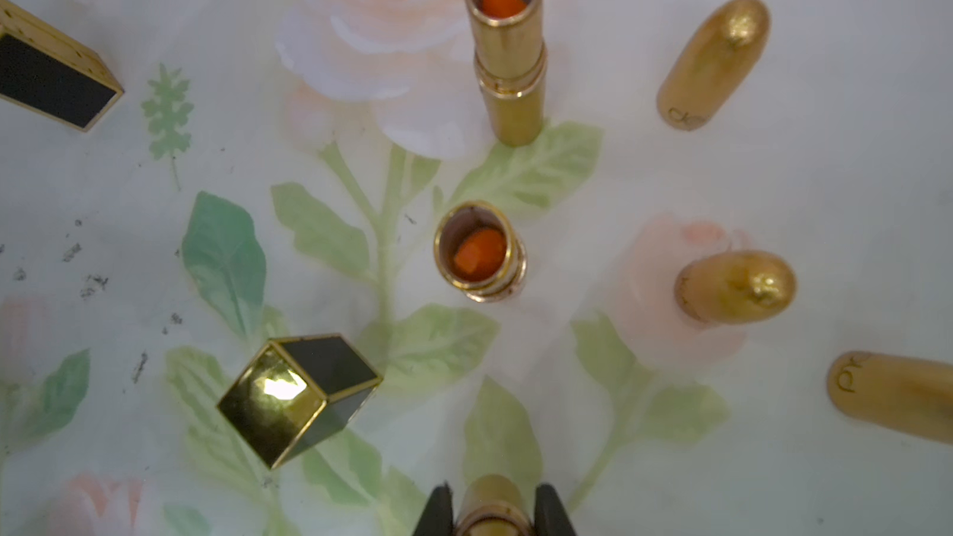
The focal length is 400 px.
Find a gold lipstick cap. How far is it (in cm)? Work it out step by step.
Location: (717, 59)
Endpoints: (688, 43), (741, 82)
Apparent size = √((741 - 688)² + (82 - 43)²) = 66 px
Actual size ≈ 1.7 cm
Distance from the camera = focal length × actual size / apparent size = 400 × 1.7 / 66 = 10.3 cm
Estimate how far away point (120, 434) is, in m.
0.146
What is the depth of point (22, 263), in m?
0.156
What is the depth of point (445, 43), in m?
0.144
